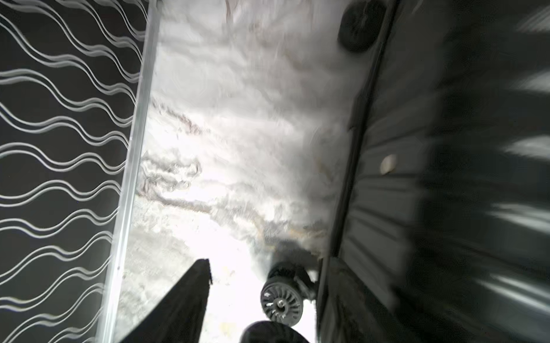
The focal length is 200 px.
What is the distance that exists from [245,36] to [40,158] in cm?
31.7

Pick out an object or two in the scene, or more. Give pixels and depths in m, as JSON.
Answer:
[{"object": "spoked wheel", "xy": [280, 299], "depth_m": 0.230}]

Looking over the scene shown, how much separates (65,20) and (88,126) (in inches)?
5.20

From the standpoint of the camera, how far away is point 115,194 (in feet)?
1.14

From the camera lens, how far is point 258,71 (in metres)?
0.30

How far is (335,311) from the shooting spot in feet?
0.27

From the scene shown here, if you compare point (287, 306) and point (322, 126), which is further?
point (322, 126)

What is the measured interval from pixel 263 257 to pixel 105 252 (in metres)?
0.28

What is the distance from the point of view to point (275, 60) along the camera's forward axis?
294 millimetres

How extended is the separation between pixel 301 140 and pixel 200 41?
22.6 centimetres

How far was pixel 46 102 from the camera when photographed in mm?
241

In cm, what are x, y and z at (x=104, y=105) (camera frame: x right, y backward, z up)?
(-28.0, -31.3, 10.3)

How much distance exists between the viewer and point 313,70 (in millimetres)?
286

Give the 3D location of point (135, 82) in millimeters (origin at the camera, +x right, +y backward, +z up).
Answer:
(-266, -364, 159)

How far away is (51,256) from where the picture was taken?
0.870 feet

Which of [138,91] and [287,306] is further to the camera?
[138,91]

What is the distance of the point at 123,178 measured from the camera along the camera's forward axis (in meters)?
0.35

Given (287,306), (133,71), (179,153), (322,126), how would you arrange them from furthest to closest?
(133,71) → (179,153) → (322,126) → (287,306)
